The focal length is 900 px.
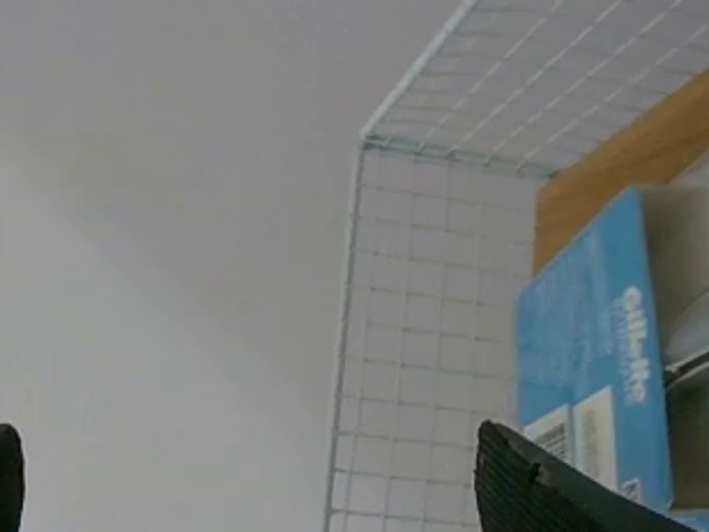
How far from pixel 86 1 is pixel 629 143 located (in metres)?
0.286

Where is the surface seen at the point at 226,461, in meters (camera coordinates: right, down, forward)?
(-0.071, 0.108, 0.486)

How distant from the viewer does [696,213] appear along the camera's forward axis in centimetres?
22.5

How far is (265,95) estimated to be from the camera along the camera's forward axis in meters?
0.469

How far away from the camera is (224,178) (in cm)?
47.0

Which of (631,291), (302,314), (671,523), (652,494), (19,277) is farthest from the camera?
(302,314)

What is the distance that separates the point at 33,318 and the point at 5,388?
40mm

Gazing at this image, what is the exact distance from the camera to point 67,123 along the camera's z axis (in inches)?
17.76

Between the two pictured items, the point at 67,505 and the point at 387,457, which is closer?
the point at 67,505

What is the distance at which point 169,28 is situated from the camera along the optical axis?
1.490ft

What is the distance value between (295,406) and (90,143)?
0.582ft

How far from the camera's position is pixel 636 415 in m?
0.209

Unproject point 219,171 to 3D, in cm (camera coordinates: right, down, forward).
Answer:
(-7.1, -4.9, 47.0)

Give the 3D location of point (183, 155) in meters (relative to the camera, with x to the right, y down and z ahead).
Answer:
(-0.090, -0.057, 0.465)

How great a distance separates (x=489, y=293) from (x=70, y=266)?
228 millimetres

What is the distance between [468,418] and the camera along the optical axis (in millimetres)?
518

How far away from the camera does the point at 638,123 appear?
0.920 ft

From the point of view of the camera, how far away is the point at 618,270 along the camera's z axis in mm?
231

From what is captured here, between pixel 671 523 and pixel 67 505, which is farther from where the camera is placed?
pixel 67 505

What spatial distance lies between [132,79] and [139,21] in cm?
2.9

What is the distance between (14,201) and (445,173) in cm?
22.8

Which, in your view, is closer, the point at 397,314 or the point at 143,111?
the point at 143,111

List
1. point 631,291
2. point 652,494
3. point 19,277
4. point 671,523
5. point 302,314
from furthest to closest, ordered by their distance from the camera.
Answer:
1. point 302,314
2. point 19,277
3. point 631,291
4. point 652,494
5. point 671,523
